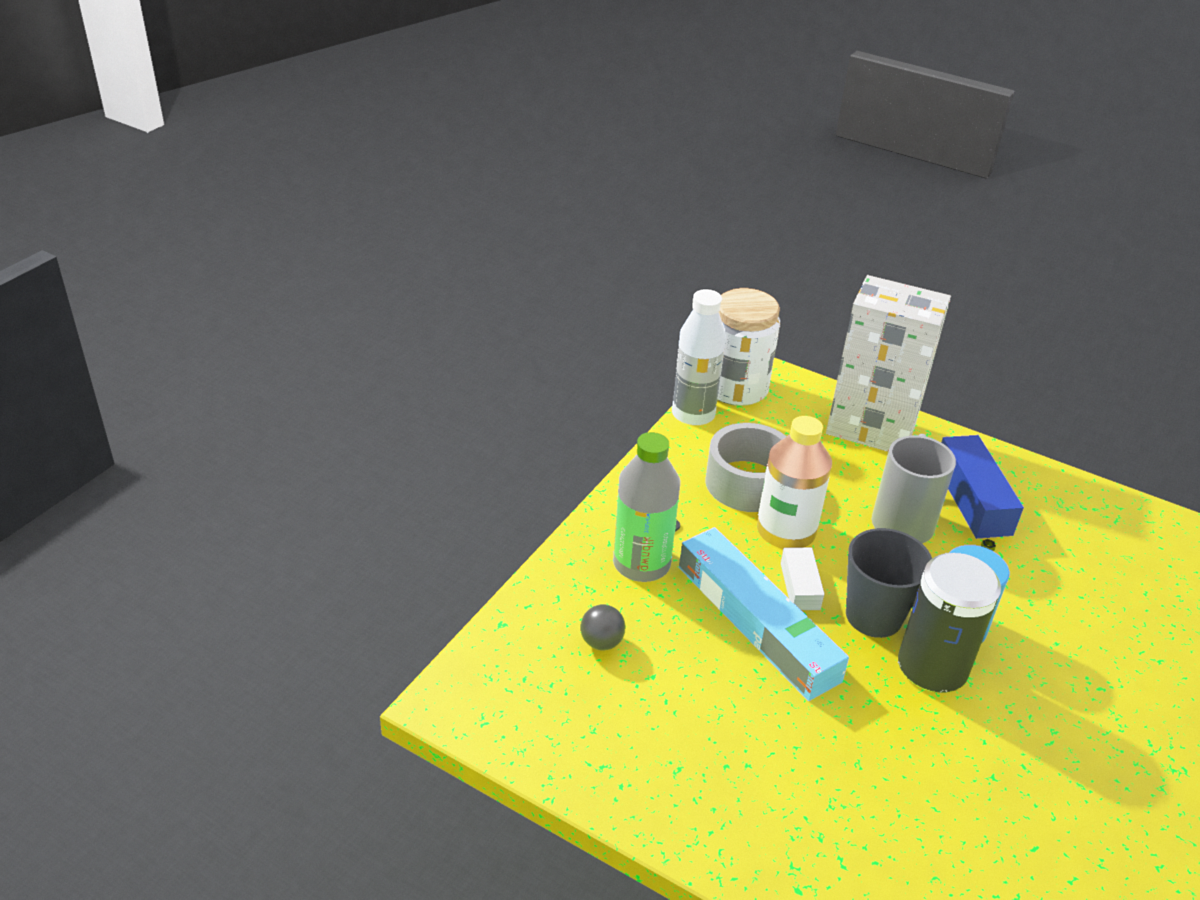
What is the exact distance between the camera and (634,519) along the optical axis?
1138 mm

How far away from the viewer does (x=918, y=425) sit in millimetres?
1403

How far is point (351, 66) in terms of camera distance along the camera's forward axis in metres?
3.772

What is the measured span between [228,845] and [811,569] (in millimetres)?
981

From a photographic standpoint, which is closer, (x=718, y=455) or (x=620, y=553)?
(x=620, y=553)

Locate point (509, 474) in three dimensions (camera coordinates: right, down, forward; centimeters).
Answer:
(-17.5, 4.7, 230.4)

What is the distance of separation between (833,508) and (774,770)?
0.351 meters

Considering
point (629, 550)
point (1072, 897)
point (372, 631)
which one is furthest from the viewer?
point (372, 631)

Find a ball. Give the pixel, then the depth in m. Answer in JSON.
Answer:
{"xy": [602, 627], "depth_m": 1.089}

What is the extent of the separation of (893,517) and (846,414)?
167mm

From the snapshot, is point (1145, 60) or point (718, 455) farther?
point (1145, 60)

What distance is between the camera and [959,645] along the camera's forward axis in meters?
1.049

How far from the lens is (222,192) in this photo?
10.196ft

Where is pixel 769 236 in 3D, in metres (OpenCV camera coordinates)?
(0.435, -0.547, 3.061)

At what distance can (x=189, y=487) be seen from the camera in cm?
223.4

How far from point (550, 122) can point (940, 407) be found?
1582 millimetres

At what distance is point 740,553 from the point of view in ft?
3.847

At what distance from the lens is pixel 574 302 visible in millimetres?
2781
